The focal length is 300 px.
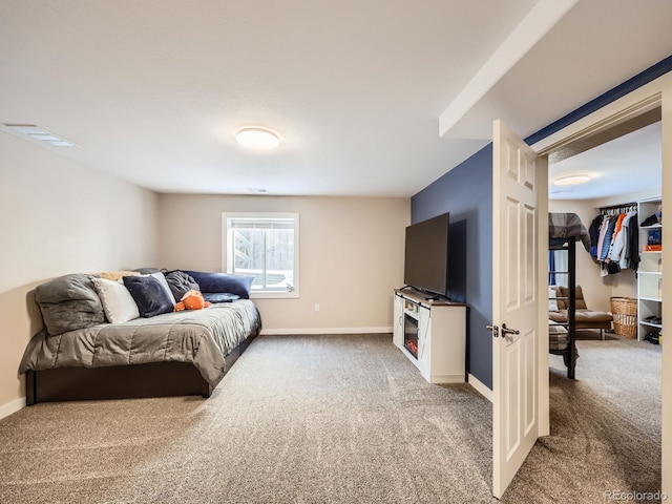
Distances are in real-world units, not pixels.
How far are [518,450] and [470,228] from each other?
1.94 m

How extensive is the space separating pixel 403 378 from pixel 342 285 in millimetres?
2127

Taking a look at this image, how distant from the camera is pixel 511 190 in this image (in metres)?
1.70

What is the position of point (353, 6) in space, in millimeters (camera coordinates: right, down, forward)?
(70, -992, 1196)

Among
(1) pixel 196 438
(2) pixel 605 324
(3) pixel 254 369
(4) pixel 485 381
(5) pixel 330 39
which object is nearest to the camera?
(5) pixel 330 39

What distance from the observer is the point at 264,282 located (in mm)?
5004

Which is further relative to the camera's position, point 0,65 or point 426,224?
point 426,224

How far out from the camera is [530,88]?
5.24ft

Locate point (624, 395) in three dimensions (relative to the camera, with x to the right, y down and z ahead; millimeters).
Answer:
(2653, 1319, 2723)

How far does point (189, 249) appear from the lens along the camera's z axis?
4.82 meters

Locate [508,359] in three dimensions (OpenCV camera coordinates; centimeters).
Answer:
(97, 61, 166)

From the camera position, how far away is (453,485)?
165 cm

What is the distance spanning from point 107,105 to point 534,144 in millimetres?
2957

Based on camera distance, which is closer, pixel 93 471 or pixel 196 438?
pixel 93 471

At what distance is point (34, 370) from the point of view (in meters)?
2.53

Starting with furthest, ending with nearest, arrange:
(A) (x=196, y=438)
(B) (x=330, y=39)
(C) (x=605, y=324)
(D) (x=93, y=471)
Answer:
1. (C) (x=605, y=324)
2. (A) (x=196, y=438)
3. (D) (x=93, y=471)
4. (B) (x=330, y=39)

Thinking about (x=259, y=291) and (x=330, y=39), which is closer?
(x=330, y=39)

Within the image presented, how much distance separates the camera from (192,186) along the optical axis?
4266 mm

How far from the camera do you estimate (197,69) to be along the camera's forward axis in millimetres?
1605

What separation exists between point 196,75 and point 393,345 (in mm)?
3852

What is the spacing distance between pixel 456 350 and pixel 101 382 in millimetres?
3361

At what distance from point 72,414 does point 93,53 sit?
2666 mm

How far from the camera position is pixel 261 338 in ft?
15.3
